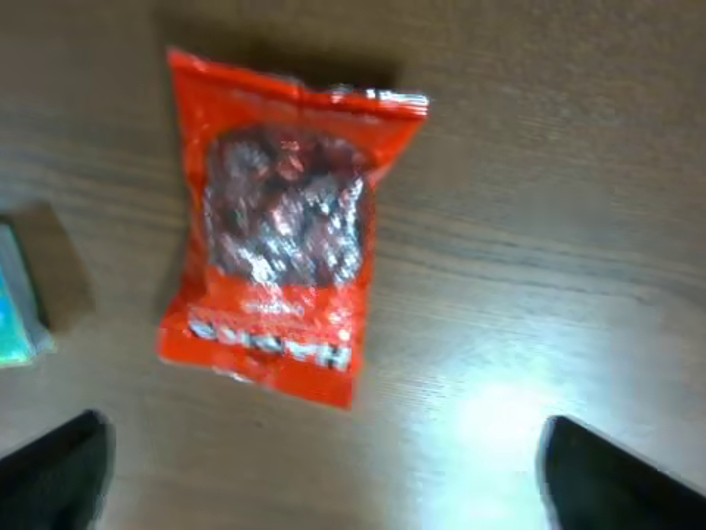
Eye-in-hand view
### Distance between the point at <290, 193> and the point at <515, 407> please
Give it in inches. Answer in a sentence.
Between the point at <290, 193> and the point at <515, 407>, the distance is 7.4 inches.

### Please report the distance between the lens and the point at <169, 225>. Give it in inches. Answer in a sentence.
From the viewpoint of this photo, the point at <169, 225> is 9.9 inches away.

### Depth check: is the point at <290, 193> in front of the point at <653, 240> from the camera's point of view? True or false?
true

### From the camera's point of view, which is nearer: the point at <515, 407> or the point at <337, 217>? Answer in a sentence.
Of the point at <515, 407> and the point at <337, 217>, the lower depth value goes to the point at <337, 217>.

